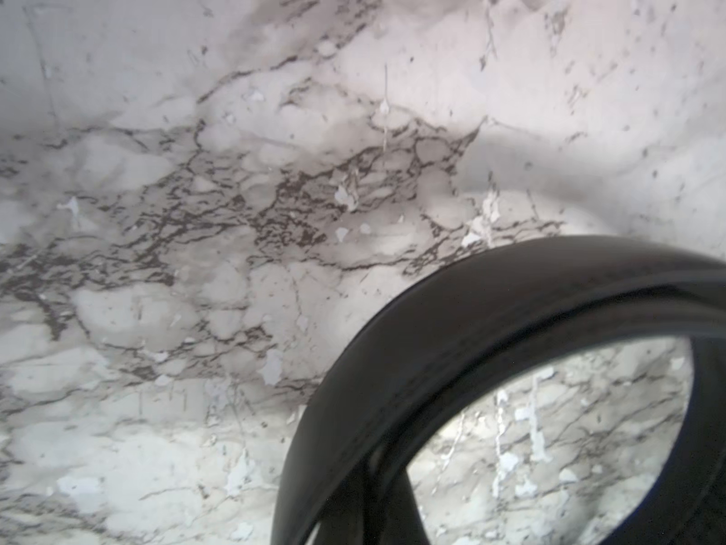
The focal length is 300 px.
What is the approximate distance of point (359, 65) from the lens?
0.357 feet

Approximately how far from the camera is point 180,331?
0.360 feet

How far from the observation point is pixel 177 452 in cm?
11.4

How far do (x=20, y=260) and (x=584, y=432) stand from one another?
22.6 centimetres

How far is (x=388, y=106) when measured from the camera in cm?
11.1

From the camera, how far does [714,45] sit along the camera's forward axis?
12.4 cm

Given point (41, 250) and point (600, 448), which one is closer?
point (41, 250)

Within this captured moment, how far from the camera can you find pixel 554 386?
130 mm

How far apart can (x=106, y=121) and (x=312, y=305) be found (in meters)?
0.09

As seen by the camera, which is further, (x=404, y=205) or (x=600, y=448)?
(x=600, y=448)

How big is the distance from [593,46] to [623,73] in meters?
0.02

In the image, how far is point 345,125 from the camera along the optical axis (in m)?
0.11

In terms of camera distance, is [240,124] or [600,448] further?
[600,448]

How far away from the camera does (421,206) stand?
4.56 inches

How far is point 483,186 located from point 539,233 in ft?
0.10

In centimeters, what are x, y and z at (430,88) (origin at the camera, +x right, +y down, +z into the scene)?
(2.5, -6.2, 11.2)

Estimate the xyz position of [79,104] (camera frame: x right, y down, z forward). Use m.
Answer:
(-0.093, -0.051, 0.099)
